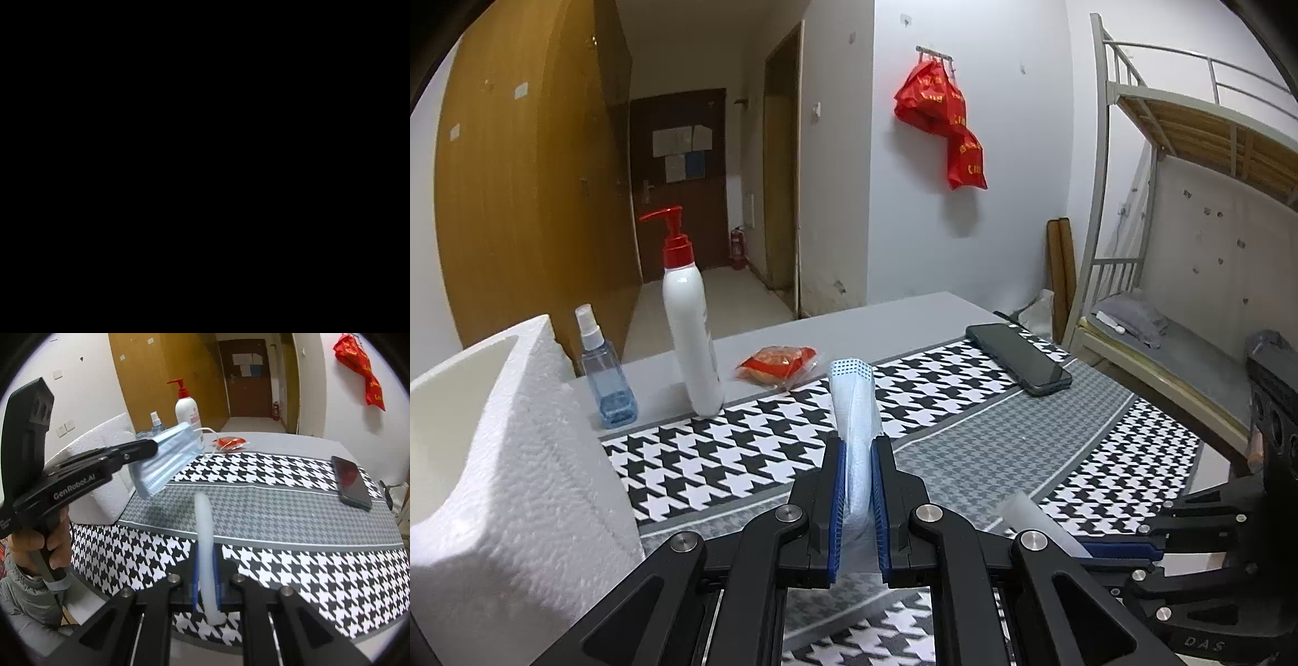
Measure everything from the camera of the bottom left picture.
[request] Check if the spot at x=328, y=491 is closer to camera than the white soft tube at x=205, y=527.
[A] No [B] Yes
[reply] A
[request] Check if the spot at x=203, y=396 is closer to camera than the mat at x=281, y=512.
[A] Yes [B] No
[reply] B
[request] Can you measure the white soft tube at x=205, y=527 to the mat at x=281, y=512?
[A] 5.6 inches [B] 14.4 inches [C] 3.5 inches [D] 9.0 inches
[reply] A
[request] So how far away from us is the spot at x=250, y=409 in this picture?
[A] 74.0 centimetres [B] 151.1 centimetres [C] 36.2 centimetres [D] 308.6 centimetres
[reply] D
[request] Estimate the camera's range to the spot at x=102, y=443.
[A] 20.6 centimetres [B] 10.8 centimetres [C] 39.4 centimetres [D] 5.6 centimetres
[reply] A
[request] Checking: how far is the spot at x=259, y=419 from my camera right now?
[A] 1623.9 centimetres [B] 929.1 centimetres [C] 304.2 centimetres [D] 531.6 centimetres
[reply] C
